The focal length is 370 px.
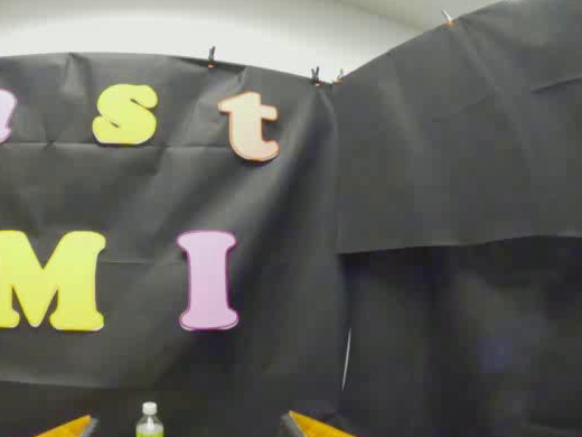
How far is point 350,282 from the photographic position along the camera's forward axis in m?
1.178

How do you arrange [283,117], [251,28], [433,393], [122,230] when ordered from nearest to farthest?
[433,393] → [122,230] → [283,117] → [251,28]

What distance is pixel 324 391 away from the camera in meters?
1.051

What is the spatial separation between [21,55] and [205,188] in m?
0.866

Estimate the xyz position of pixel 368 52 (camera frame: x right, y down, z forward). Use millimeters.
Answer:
(507, -1047, 1793)

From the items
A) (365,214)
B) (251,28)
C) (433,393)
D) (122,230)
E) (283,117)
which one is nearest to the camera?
(433,393)

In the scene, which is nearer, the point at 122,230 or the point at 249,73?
the point at 122,230

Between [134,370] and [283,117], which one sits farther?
[283,117]

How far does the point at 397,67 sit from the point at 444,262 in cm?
70.3

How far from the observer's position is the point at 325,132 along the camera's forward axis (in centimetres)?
130.4

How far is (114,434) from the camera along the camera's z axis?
2.484 ft

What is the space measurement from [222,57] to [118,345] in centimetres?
121.9

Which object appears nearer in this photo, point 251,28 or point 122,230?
point 122,230

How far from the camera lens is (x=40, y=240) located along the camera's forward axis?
0.817 meters

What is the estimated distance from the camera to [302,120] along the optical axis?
4.156ft

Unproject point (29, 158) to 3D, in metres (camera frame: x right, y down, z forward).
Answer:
(-0.734, -0.239, 0.850)

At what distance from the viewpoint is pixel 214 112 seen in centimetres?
115.8

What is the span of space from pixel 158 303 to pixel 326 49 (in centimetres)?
151.1

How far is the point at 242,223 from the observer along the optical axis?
1079 mm

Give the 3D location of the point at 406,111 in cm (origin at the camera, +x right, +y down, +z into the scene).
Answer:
(37.7, -37.7, 103.8)

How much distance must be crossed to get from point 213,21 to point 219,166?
34.42 inches

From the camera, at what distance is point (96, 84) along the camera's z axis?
1.001 metres

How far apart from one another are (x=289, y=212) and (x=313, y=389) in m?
0.644
